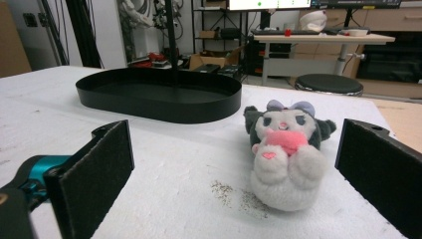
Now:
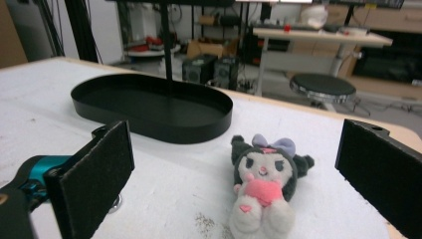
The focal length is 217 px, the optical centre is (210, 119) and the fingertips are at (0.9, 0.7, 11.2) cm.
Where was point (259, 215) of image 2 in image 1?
[285, 161]
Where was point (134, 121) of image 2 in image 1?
[141, 105]
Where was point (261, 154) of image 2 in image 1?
[279, 112]
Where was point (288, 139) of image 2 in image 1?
[306, 102]
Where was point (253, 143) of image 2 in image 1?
[268, 107]
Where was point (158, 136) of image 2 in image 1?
[166, 118]
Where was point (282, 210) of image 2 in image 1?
[311, 153]
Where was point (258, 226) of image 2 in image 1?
[285, 174]
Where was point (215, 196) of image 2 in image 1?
[231, 165]
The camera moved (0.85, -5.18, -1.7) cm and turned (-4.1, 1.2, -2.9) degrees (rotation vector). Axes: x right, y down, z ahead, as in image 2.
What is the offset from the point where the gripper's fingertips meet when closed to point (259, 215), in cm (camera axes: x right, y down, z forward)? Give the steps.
In image 1: (285, 161)
Lens distortion: small
Corrected for the turn = (285, 161) rotated by (4.1, -1.2, 2.9) degrees = (277, 148)
Parallax in y = 148 - 215 = -67 px
Pixels from centre = 148 - 119 = 29 px
Depth = (focal length · move down - pixels from centre · move ahead) / parallax = (217 · (-5.18) - 29 · (-1.7)) / (-67) = (-1124.06 - (-49.3)) / (-67) = -1074.76 / (-67) = 16.0 cm
Right of the camera = (x - centre x) · depth / focal length = (259 - 210) · 16.0 / 217 = 3.6 cm
Down from the camera = (y - centre y) · depth / focal length = (215 - 119) · 16.0 / 217 = 7.1 cm
Offset = (right, down, depth) - fingertips = (3.6, 7.1, 16.0) - (0.9, 0.7, 11.2) = (2.7, 6.4, 4.8) cm
If I closed now, would that point be between the fingertips? no
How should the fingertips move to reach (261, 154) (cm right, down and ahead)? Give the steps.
In image 1: (279, 112)
Lens distortion: small
Corrected for the turn = (279, 112) rotated by (4.1, -1.2, 2.9) degrees = (275, 100)
Parallax in y = 100 - 154 = -54 px
Pixels from centre = 100 - 119 = -19 px
Depth = (focal length · move down - pixels from centre · move ahead) / parallax = (217 · (-5.18) - (-19) · (-1.7)) / (-54) = (-1124.06 - 32.3) / (-54) = -1156.36 / (-54) = 21.4 cm
Right of the camera = (x - centre x) · depth / focal length = (261 - 210) · 21.4 / 217 = 5.0 cm
Down from the camera = (y - centre y) · depth / focal length = (154 - 119) · 21.4 / 217 = 3.5 cm
Offset = (right, down, depth) - fingertips = (5.0, 3.5, 21.4) - (0.9, 0.7, 11.2) = (4.1, 2.8, 10.2) cm
If I closed now, would that point be between the fingertips? no
